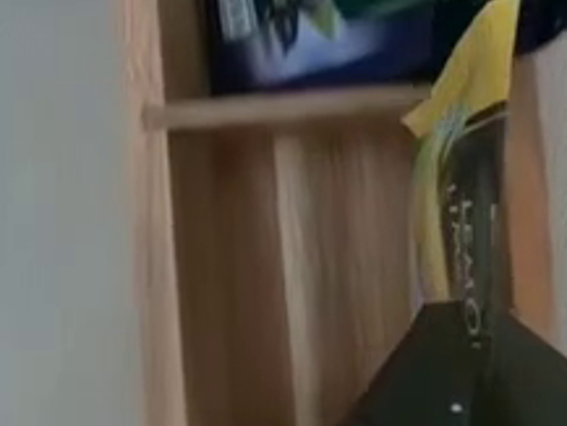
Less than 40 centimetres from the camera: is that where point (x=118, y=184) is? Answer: yes
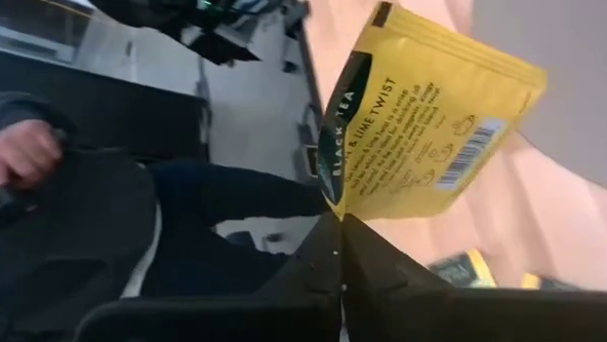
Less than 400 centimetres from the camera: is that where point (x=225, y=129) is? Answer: yes
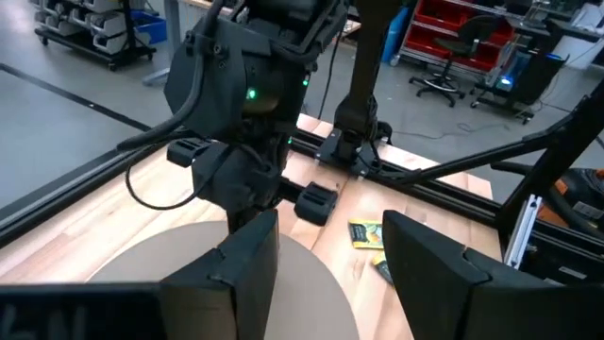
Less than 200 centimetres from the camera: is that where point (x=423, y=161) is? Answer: yes
